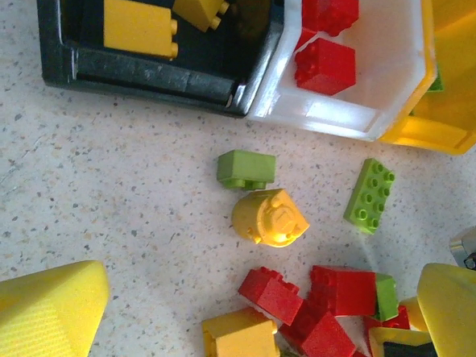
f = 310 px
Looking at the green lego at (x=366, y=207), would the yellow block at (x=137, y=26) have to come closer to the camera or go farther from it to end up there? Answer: farther
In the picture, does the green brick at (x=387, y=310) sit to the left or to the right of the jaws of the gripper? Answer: right
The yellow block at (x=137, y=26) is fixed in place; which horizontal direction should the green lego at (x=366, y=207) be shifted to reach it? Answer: left
